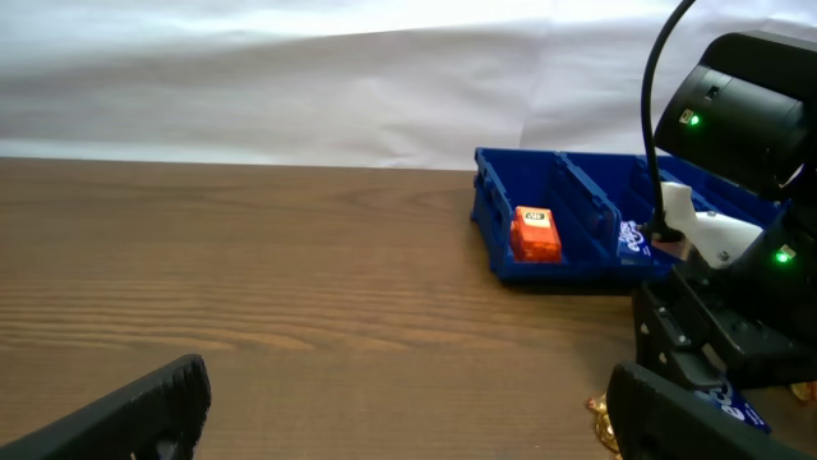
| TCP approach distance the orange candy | 0.29 m |
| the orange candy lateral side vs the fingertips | Right |
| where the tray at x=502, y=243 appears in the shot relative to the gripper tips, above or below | Above |
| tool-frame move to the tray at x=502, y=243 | Right: 0.08 m; down: 0.11 m; forward: 0.27 m |
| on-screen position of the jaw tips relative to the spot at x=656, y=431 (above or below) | Above |
